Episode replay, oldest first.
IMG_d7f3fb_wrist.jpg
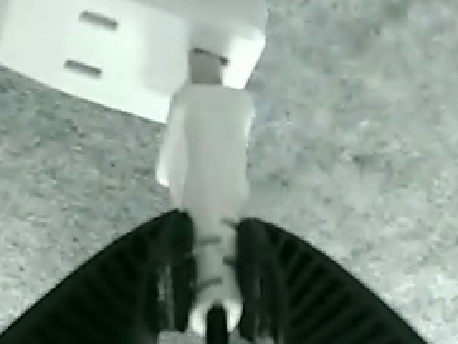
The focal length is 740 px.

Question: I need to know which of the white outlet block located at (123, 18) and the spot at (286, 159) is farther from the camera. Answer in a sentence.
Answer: Given the white outlet block located at (123, 18) and the spot at (286, 159), the farther one from the lens is the spot at (286, 159).

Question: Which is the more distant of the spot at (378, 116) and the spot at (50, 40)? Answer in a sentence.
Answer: Ranking the spot at (378, 116) and the spot at (50, 40) by depth, the farther comes out as the spot at (378, 116).

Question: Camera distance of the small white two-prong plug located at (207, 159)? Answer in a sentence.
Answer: The small white two-prong plug located at (207, 159) has a depth from the camera of 5 in.

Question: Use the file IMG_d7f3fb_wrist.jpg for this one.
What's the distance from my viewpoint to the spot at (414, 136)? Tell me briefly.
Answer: The depth of the spot at (414, 136) is 7 in.

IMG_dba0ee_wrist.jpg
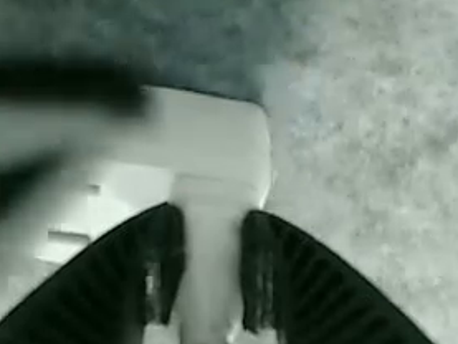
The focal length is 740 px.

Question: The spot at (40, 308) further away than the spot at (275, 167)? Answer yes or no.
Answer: No

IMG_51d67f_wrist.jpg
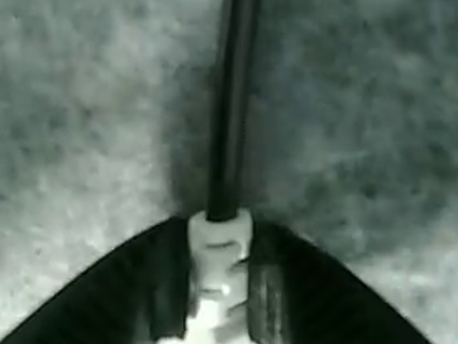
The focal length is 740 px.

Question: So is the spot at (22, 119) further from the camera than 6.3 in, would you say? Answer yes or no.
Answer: No

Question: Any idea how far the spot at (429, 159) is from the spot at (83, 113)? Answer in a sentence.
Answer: A straight line from the spot at (429, 159) to the spot at (83, 113) would be 2 in long.

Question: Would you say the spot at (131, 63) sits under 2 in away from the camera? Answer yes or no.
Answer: No

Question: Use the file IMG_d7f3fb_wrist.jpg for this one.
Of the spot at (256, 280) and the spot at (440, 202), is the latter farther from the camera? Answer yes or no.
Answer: Yes

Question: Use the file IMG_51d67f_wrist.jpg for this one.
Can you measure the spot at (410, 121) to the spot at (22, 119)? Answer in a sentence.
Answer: The vector from the spot at (410, 121) to the spot at (22, 119) has a length of 2 in.

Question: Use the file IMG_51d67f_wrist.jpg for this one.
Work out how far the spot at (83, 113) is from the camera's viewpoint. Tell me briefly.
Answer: The depth of the spot at (83, 113) is 4 in.

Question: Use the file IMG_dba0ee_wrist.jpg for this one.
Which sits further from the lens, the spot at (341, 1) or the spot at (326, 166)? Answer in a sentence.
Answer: For the spot at (326, 166) versus the spot at (341, 1), the deeper object is the spot at (326, 166).

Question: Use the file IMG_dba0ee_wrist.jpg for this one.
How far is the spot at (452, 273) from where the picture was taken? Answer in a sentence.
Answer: In camera coordinates, the spot at (452, 273) has a depth of 6 in.

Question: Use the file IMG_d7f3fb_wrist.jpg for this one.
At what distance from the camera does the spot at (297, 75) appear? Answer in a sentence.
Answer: The spot at (297, 75) appears at a camera distance of 6 in.

